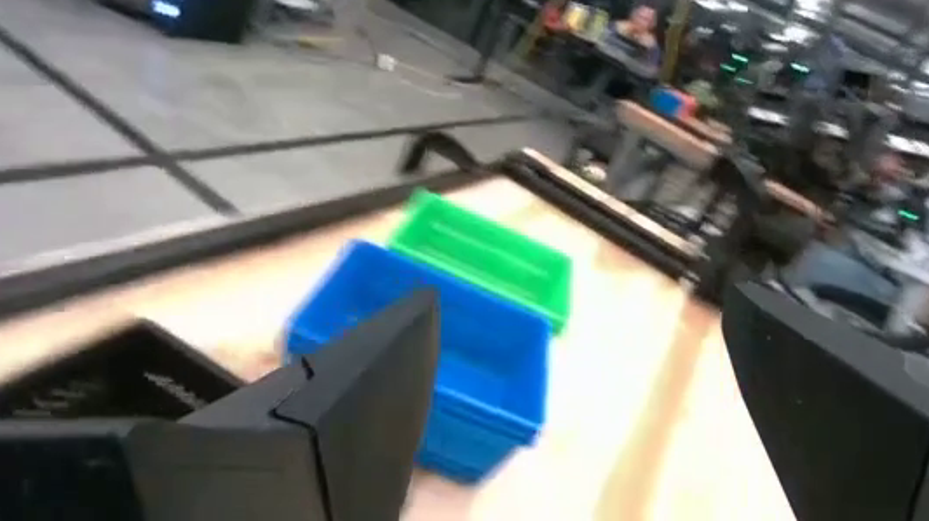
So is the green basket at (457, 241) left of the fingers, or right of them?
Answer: left
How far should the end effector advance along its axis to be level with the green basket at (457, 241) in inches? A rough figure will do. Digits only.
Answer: 15
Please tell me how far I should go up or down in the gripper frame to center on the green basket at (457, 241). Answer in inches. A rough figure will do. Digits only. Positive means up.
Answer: -6
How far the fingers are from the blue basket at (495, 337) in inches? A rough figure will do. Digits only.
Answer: 12
